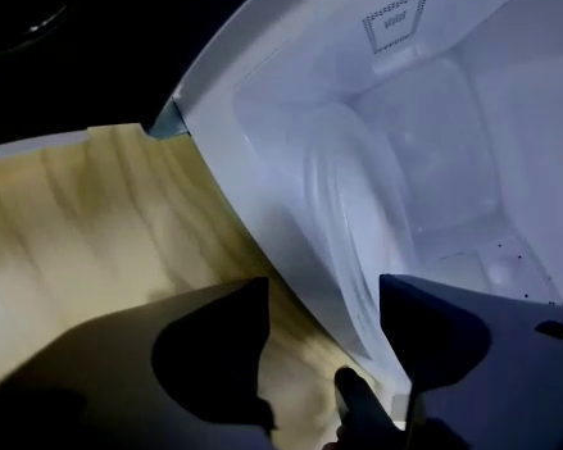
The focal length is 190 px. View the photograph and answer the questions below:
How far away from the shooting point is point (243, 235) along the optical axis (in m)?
0.112

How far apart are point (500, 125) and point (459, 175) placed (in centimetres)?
10.1

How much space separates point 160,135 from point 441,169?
0.347 metres

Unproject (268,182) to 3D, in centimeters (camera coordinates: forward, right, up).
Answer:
(8.4, -0.6, 1.8)

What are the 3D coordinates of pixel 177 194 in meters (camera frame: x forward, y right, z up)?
(0.090, -0.050, 0.013)

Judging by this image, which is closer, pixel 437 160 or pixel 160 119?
pixel 160 119

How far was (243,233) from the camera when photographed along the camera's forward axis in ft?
0.369

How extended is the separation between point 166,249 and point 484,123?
0.369 metres

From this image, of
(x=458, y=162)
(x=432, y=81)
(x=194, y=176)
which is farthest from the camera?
(x=458, y=162)

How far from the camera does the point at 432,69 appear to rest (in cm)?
15.8

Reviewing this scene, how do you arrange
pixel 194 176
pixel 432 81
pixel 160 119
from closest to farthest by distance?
pixel 160 119
pixel 194 176
pixel 432 81

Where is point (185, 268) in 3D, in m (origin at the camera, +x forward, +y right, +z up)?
(0.089, -0.044, -0.021)

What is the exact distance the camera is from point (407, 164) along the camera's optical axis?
258mm

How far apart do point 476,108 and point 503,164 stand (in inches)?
3.92

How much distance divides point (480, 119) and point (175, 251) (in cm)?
36.4

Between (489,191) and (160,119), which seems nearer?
(160,119)

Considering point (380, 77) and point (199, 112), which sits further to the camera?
point (380, 77)

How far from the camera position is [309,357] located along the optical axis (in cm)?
13.2

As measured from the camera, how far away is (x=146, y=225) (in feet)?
0.263

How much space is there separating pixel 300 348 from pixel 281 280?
0.173ft

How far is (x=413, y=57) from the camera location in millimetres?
151

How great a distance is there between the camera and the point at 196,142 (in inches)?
3.37

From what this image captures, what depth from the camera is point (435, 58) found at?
0.146 m
